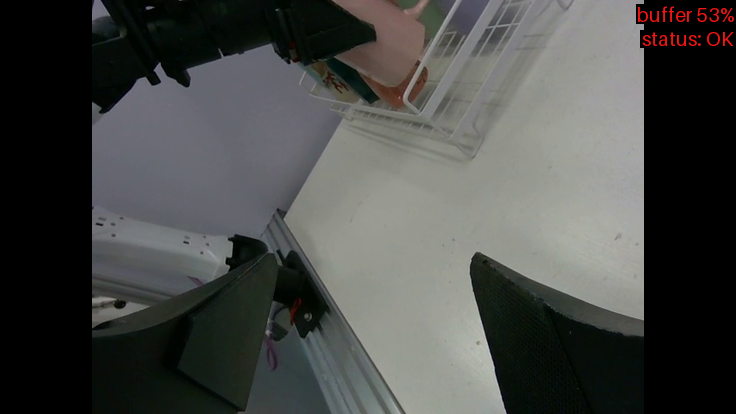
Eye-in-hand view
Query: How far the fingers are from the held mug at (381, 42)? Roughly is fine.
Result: 29 centimetres
